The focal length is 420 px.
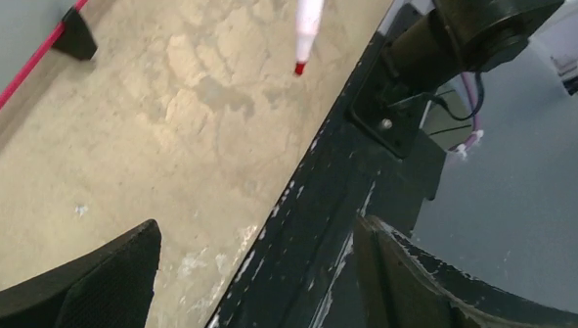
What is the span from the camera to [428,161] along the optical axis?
39.5cm

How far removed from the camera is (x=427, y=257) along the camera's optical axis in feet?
0.361

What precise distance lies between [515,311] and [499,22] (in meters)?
0.278

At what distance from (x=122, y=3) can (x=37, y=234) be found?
17.0cm

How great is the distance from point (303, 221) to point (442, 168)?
0.172 m

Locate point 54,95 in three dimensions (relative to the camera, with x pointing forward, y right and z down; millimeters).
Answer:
(249, -141, -41)

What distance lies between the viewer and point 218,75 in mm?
316

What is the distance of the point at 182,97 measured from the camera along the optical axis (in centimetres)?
29.3

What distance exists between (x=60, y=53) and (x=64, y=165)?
0.246 ft

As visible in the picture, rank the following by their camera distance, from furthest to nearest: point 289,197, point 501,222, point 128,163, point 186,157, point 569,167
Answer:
point 569,167 > point 501,222 > point 289,197 > point 186,157 > point 128,163

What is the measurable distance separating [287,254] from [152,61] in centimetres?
16.3

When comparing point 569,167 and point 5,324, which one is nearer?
point 5,324

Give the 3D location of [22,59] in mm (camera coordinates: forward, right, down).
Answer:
(219, -142, -56)

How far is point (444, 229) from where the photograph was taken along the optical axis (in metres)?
0.374

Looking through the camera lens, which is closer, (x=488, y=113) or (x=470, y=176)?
(x=470, y=176)

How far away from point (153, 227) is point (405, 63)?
315 millimetres

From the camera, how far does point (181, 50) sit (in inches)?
12.06

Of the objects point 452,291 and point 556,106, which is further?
point 556,106

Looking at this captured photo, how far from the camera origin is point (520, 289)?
398mm

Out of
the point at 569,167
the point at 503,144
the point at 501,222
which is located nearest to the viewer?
the point at 501,222

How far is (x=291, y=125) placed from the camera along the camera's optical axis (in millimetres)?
335

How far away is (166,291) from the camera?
243 mm

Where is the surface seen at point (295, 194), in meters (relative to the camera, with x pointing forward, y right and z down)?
(0.312, 0.005, 0.022)
